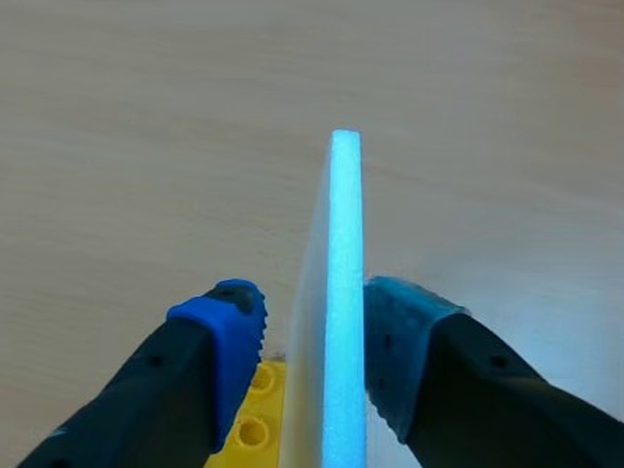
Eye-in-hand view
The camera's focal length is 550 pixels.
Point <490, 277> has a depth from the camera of 22.2 centimetres.
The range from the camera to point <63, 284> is 18.6 centimetres.
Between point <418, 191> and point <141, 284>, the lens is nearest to point <141, 284>.
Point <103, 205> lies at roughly 21.0 centimetres from the camera.
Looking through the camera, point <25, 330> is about 17.4 centimetres away.
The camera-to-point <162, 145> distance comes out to 23.4 centimetres.
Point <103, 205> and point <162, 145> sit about 4.0 centimetres from each other.
